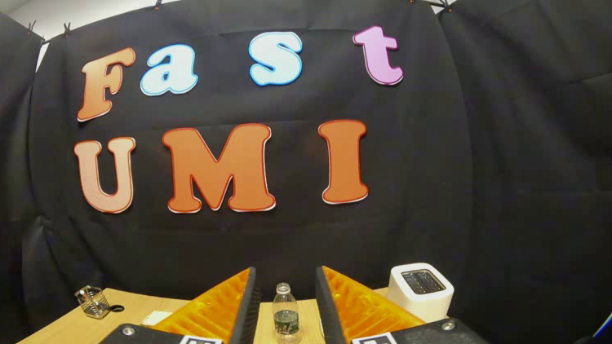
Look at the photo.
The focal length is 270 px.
- Depth-wise, which is further back, the white appliance at <423, 288> or the point at <201, 123>? Format: JSON
- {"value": "point at <201, 123>"}
- Checking: how far is the small bottle at <286, 315> from my camera right now (cm)? Format: JSON
- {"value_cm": 51.9}
- Guess how far the point at <396, 243> is from the lens. Report lengths in cm. Format: JSON
- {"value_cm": 92.0}
